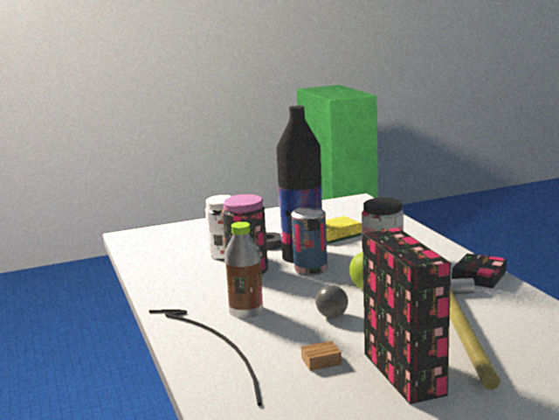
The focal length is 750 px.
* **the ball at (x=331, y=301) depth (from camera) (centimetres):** 125
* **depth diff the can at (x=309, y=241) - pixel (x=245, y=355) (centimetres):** 27
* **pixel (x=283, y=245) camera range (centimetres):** 153
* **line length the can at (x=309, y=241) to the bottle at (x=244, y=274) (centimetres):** 21
